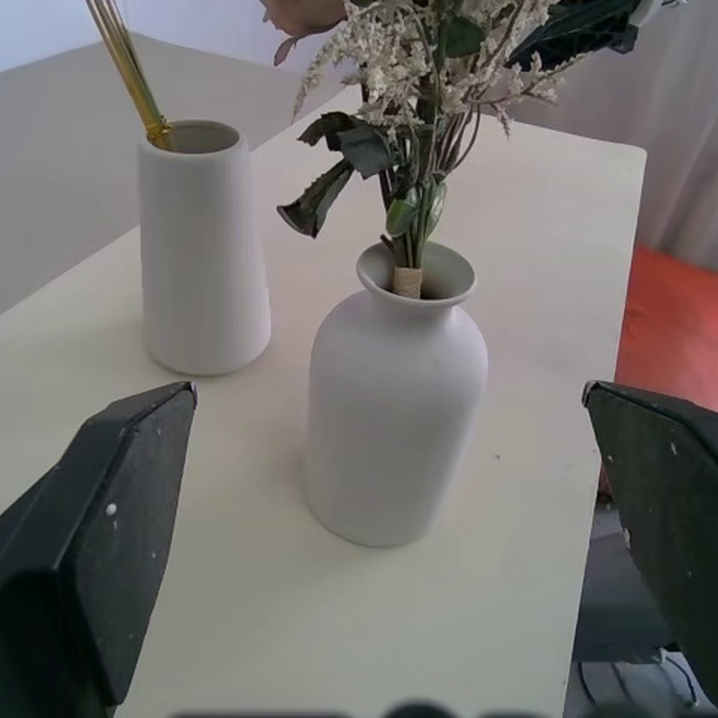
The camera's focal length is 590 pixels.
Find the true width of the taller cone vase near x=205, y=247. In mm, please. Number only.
66
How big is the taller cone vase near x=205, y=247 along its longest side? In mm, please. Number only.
146
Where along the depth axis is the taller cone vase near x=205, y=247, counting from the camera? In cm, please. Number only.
31.7
